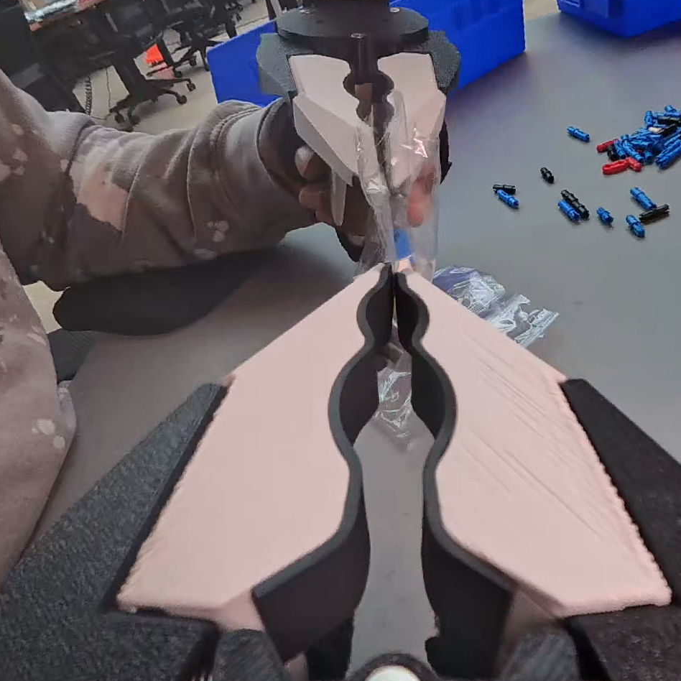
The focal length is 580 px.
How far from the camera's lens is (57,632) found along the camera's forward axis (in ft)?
0.213

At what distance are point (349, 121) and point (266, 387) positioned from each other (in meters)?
0.144

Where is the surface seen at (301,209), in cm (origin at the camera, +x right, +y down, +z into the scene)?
(-2.4, -8.7, 38.3)

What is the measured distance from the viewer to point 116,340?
1.405 feet

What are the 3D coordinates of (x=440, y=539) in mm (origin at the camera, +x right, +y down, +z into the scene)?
(13, 24, 70)

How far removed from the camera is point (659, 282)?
26.7 cm

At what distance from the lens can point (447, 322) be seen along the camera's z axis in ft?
0.361

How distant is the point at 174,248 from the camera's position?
424mm

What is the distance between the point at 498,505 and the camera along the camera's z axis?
0.241 feet

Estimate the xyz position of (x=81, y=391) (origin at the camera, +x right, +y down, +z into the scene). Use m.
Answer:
(-0.162, 0.031, 0.390)

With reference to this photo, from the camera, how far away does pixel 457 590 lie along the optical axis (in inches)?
2.84

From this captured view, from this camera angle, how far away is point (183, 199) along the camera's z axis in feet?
1.317

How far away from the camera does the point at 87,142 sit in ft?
1.396

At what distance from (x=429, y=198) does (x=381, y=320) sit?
0.059m
